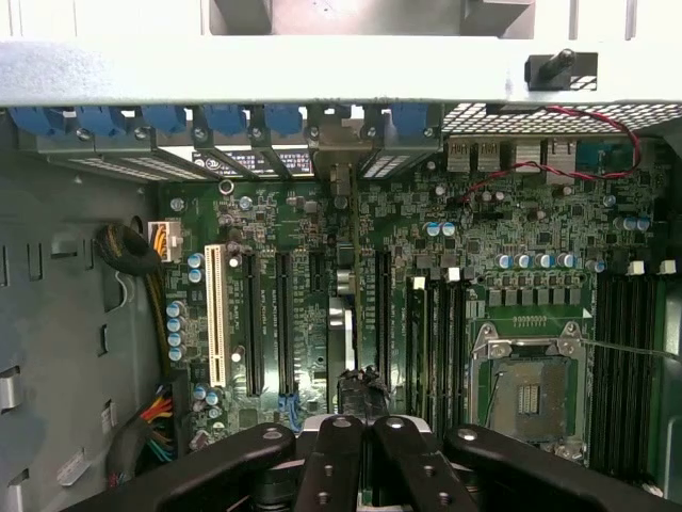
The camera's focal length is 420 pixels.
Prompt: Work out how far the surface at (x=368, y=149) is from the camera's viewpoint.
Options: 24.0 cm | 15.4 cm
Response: 15.4 cm

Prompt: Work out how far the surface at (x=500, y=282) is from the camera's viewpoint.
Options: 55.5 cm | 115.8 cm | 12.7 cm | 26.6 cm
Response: 26.6 cm

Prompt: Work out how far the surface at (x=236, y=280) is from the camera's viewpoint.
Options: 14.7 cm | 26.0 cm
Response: 26.0 cm

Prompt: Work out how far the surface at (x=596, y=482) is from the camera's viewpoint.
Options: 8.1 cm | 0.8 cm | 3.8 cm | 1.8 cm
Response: 8.1 cm

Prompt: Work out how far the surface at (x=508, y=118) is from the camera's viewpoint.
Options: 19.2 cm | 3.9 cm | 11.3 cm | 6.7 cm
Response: 19.2 cm

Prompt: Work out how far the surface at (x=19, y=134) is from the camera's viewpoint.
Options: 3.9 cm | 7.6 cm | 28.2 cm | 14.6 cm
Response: 14.6 cm

